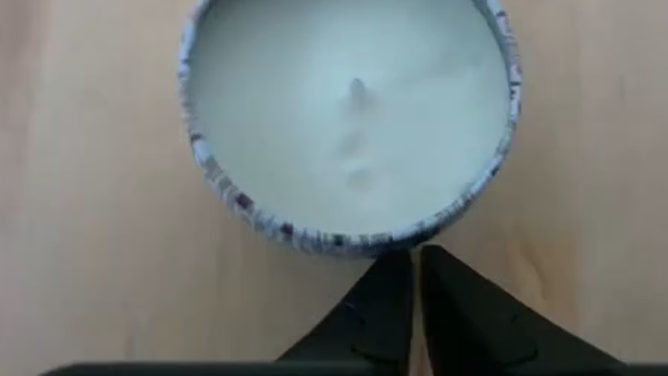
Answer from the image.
Q1. Estimate how far from the lens the speckled candle tin @ [350, 85] is. A rough figure will do.
A1. About 100 mm.

Q2. The point at [594, 354] and the speckled candle tin @ [350, 85]: distance? A rough figure will do.
A2. About 66 mm.

Q3. I want to know how far the point at [594, 354] is from the camera. A rough figure will do.
A3. About 58 mm.

Q4. Give me the range from the camera to the point at [59, 295]. A rough figure will do.
A4. About 133 mm.

Q5. Which is farther from the spot the photo was taken from, the point at [76, 287] or the point at [286, 179]?
A5. The point at [76, 287].

